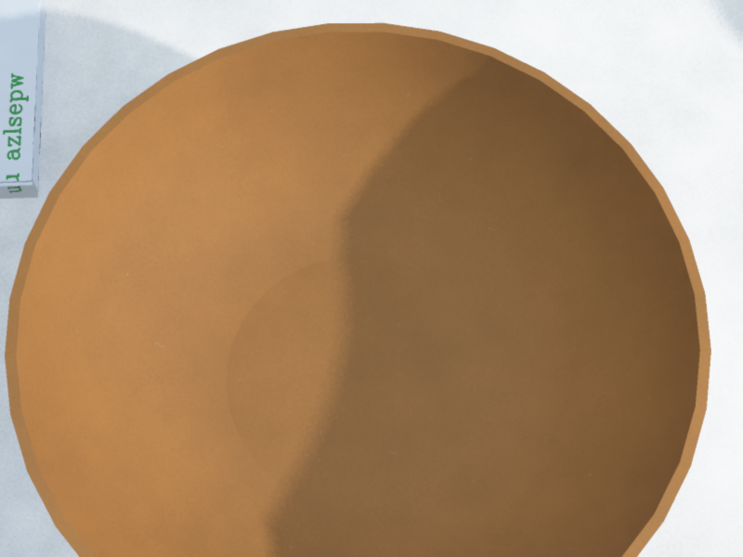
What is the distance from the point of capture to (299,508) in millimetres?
415

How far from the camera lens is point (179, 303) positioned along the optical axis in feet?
1.42

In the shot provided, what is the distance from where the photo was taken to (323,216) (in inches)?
17.64

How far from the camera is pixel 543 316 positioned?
0.43 metres

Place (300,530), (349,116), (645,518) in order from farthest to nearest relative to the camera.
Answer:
1. (349,116)
2. (300,530)
3. (645,518)

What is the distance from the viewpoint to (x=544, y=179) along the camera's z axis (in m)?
0.43

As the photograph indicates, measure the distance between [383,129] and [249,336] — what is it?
2.93 inches

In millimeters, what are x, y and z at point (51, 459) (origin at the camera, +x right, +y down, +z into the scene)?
(-84, 47, 382)

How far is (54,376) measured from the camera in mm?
398

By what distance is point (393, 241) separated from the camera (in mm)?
447

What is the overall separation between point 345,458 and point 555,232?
3.57 inches

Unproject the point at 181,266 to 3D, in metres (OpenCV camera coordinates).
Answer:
(-0.056, -0.003, 0.435)

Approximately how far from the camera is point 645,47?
0.48 m

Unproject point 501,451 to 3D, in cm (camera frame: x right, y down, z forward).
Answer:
(3.7, 5.0, 42.2)

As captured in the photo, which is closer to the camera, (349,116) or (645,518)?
(645,518)

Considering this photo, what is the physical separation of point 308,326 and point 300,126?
6.0cm

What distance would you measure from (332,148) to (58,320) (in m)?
0.10

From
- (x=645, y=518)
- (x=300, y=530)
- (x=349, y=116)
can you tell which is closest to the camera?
(x=645, y=518)

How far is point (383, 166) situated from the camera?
44.6cm

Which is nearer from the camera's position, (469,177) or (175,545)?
(175,545)

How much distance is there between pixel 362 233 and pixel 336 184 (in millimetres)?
17

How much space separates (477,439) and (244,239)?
3.65 inches

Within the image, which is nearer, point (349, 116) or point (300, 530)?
point (300, 530)
